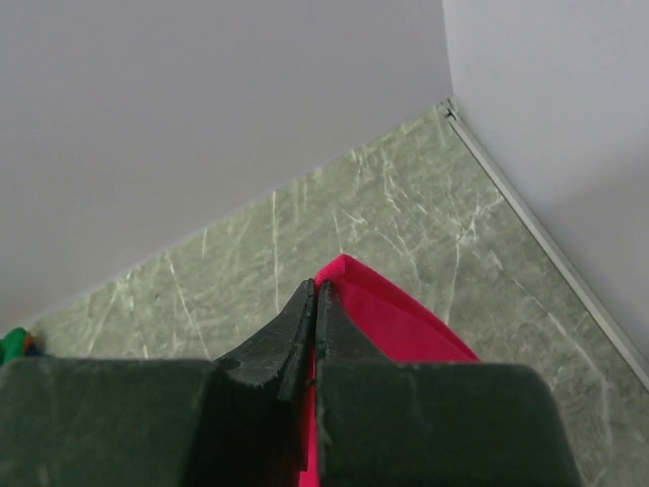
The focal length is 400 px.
Question: What is the depth value of pixel (632, 37)? Spell it out.
Answer: Eleven inches

Question: what is distance of pixel (138, 143) to the camera
Spell it out.
Answer: Twenty-two inches

Question: How much depth separates pixel (496, 195) from pixel (97, 346)? Spell it out.
Answer: Five inches

